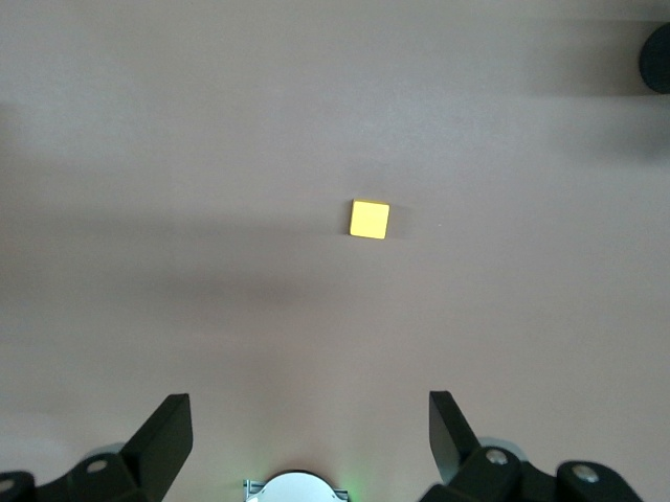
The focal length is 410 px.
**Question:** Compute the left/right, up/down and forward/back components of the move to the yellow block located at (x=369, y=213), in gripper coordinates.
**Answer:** 5.9 cm to the right, 6.6 cm up, 41.6 cm forward

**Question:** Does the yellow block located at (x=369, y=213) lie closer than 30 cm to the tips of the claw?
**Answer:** No

